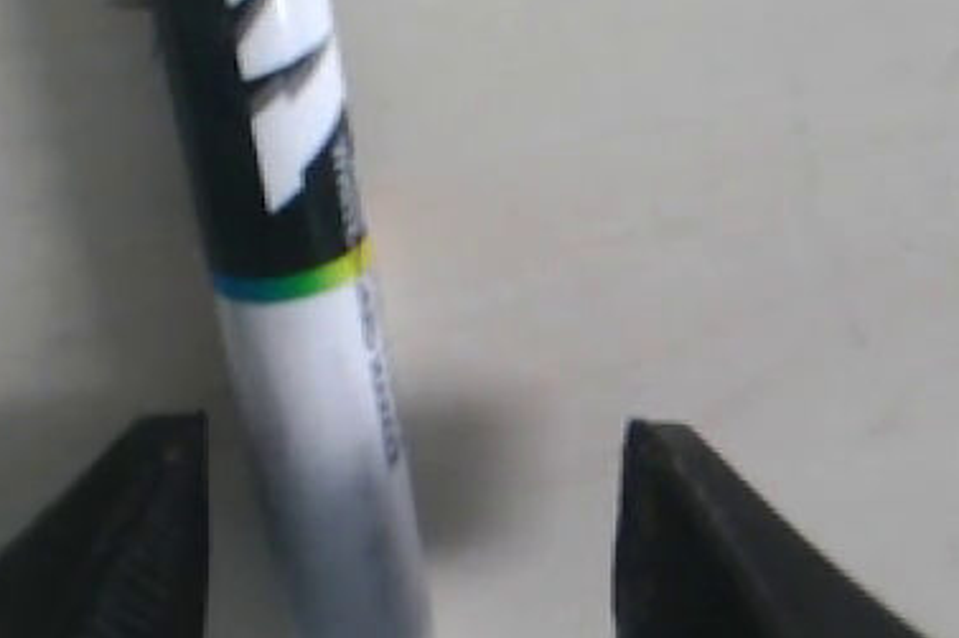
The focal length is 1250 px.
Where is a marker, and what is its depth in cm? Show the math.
Position in the image: (329, 466)
Edge pixels: (204, 246), (363, 212)
Size in pixels = sqrt((363 - 204)^2 + (246 - 212)^2) = 163 px
Real size ≈ 1.4 cm
Distance = focal length * real size / size in pixels = 1250 * 1.4 / 163 = 10.7 cm
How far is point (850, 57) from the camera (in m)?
0.118
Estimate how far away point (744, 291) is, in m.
0.126
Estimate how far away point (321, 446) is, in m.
0.116
